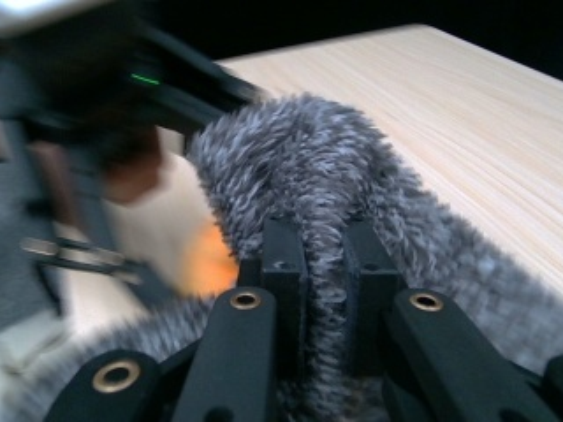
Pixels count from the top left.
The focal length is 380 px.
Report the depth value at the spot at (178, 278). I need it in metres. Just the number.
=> 0.260
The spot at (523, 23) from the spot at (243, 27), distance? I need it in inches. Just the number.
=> 44.8
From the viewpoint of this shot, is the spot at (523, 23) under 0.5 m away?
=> No.
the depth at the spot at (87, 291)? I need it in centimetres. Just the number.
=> 25.1
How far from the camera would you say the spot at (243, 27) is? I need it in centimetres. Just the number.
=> 62.5
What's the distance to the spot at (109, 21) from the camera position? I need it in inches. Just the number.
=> 4.4
